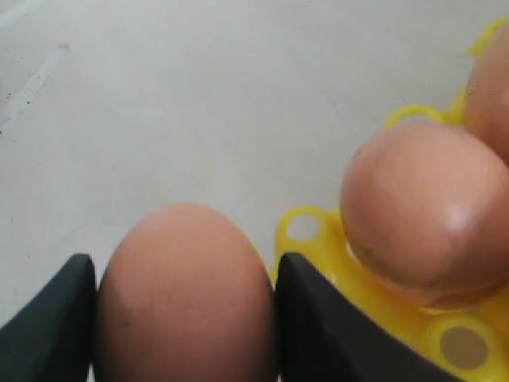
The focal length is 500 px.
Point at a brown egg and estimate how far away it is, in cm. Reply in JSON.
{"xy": [185, 342], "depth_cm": 8.9}
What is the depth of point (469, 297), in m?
0.118
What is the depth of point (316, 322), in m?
0.089
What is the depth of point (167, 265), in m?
0.098
